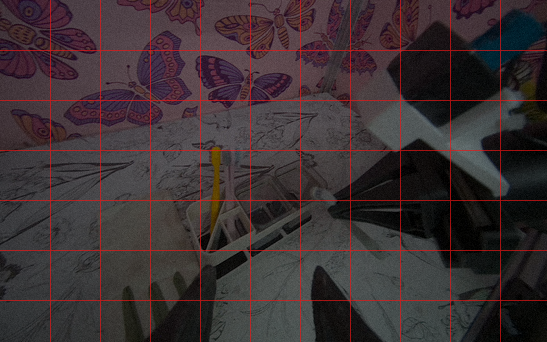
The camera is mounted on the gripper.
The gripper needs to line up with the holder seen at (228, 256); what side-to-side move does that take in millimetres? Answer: left by 48
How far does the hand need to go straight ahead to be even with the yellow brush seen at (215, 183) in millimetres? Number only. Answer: 168
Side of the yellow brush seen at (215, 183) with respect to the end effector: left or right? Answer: left
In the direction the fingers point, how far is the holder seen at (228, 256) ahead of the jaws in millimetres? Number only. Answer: 113
